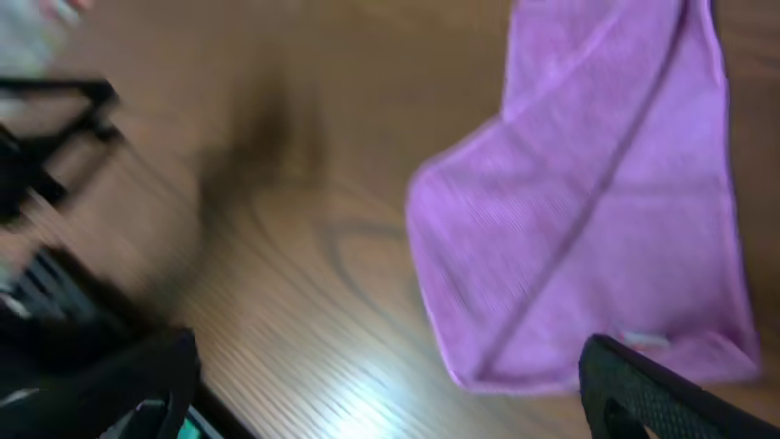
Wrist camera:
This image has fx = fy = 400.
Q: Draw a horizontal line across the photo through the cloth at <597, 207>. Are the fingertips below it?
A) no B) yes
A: B
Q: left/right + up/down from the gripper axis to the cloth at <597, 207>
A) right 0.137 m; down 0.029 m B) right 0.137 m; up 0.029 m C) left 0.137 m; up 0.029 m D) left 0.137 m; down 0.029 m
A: A
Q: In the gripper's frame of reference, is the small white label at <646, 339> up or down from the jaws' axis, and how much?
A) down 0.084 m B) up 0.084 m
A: A
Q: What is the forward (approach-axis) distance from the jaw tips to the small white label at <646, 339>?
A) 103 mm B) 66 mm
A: A
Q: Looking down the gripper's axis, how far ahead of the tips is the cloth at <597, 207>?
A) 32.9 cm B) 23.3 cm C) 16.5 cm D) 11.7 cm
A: C
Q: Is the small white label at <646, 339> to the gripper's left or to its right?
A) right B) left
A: A
